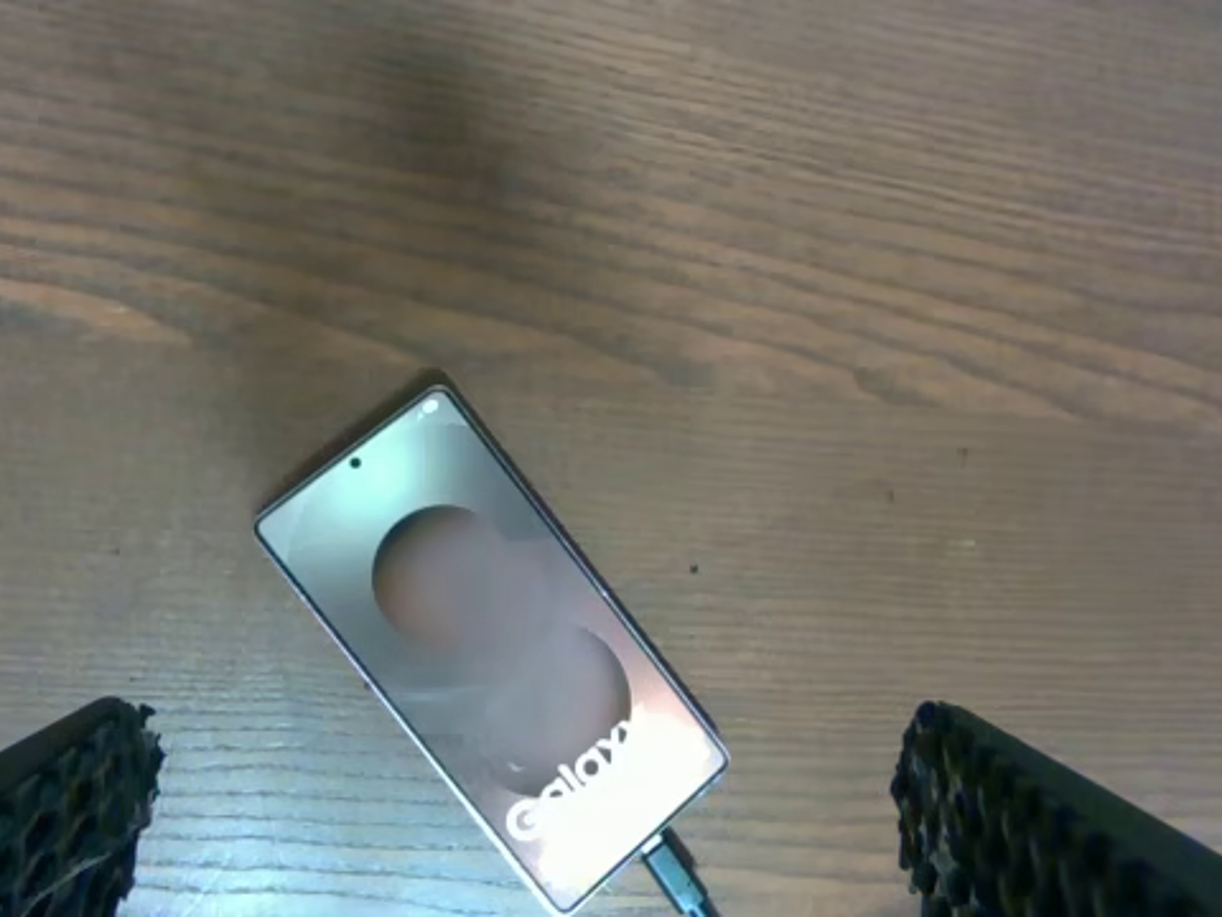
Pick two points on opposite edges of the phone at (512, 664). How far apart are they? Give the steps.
Real size ≈ 16.4 cm
Edge pixels: (345, 449), (647, 839)
Size in pixels = √((647 - 345)² + (839 - 449)²) = 493 px
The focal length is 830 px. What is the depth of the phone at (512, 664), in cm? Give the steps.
Depth = focal length × real size / size in pixels = 830 × 16.4 / 493 = 27.6 cm
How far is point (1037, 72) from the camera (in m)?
0.361
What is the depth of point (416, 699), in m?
0.270
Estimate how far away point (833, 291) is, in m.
0.325
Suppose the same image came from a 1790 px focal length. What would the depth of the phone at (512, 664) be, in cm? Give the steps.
Depth = focal length × real size / size in pixels = 1790 × 16.4 / 493 = 59.5 cm
